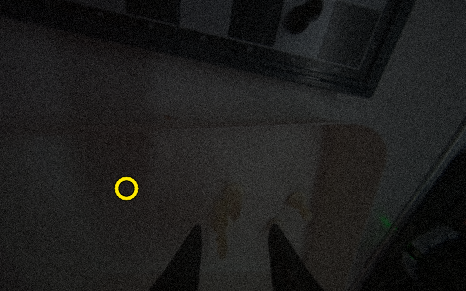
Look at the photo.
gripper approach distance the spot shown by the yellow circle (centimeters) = 5.6
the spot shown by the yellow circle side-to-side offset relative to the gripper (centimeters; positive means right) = -9.8
